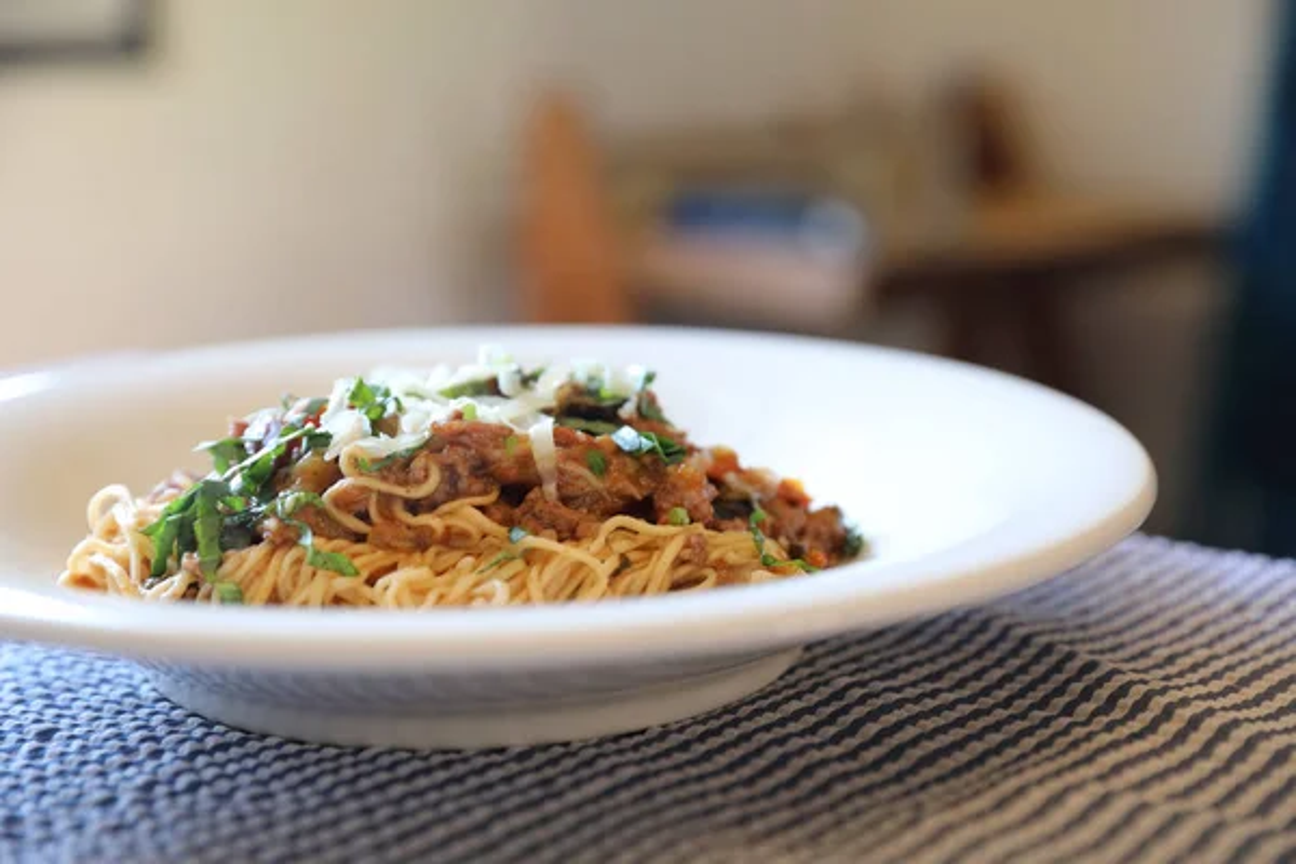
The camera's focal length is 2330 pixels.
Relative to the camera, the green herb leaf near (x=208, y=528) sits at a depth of 48.0 cm.
